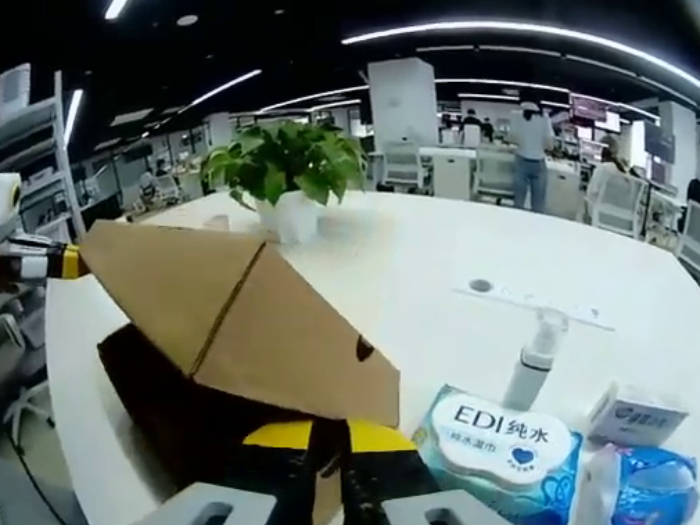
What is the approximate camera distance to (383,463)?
7.1 centimetres

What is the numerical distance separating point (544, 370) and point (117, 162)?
7019mm

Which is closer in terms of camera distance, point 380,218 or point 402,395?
point 402,395

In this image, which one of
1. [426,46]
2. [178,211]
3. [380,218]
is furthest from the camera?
[426,46]

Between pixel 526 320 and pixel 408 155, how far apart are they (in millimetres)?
3146

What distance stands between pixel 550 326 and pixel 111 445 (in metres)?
0.443

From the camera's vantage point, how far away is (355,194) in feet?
3.830

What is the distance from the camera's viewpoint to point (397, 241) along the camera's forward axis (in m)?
0.656

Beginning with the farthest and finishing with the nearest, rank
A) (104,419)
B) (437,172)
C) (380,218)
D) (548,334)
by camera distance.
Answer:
(437,172) > (380,218) > (104,419) > (548,334)

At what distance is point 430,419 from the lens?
0.189m

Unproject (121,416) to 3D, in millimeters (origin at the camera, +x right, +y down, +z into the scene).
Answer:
(-275, 183, 237)

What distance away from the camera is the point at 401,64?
4.724 m

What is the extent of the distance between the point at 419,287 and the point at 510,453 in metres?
0.343

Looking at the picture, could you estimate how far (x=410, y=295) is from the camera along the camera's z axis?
1.471 feet

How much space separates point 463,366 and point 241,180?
0.578 meters

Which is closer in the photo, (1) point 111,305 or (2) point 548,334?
(2) point 548,334

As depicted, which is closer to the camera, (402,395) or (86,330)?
(402,395)

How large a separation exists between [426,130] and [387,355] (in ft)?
18.754

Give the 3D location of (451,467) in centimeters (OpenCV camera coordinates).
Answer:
(6.5, 12.4, 14.0)

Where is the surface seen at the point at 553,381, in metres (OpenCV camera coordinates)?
(0.235, 0.129, 0.254)

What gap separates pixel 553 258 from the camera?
527mm

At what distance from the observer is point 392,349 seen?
341 mm

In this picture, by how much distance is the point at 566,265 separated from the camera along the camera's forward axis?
0.496 metres
